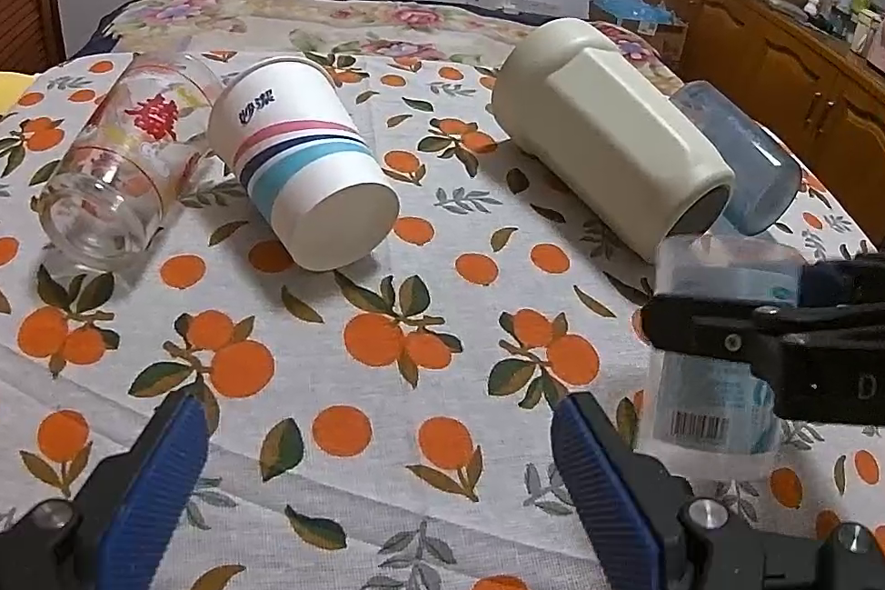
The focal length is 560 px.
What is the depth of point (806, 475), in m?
0.186
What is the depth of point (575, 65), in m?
0.281
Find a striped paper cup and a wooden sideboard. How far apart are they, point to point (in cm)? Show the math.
Striped paper cup: at (284, 131), depth ≈ 22.9 cm
Wooden sideboard: at (814, 110), depth ≈ 122.1 cm
Gap in the image plane ≈ 134.0 cm
Depth gap = 122.1 - 22.9 = 99.2 cm
Total distance = sqrt(gap in the image plane^2 + depth gap^2) = sqrt(134.0^2 + 99.2^2) = 166.7 cm
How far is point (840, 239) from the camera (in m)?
0.339
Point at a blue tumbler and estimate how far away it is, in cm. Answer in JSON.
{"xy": [769, 176], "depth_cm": 28.4}
